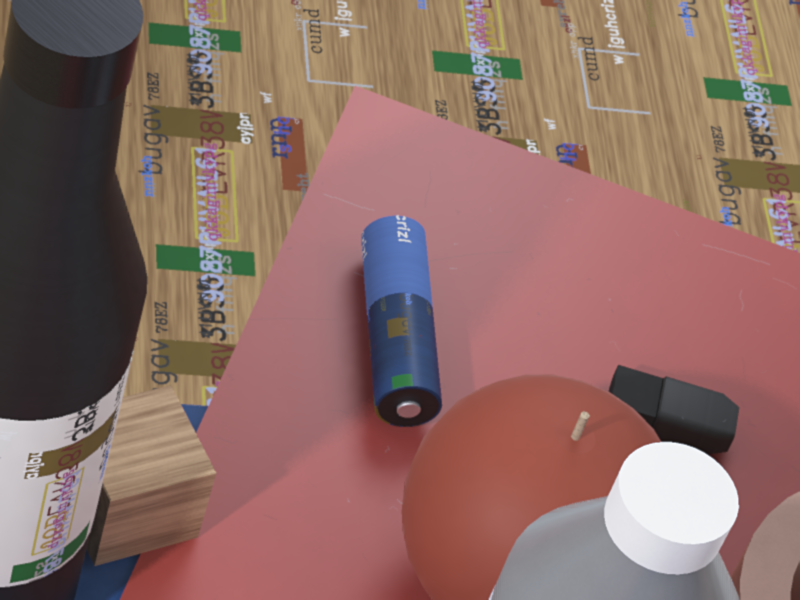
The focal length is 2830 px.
The block at pixel (151, 480) appears at a camera distance of 80.6 centimeters.
In this image, the depth of the plug at pixel (679, 409) is roughly 89.4 centimeters.
Between the battery at pixel (400, 322) and the point at (0, 42), the one closer to the camera is the battery at pixel (400, 322).
A straight line from the block at pixel (151, 480) to the plug at pixel (679, 409) would be 18.3 centimeters long.
Comparing the point at (191, 542) and the point at (623, 50), the more distant object is the point at (623, 50).
Measured from the camera, the point at (519, 509) is 78.5 centimeters away.
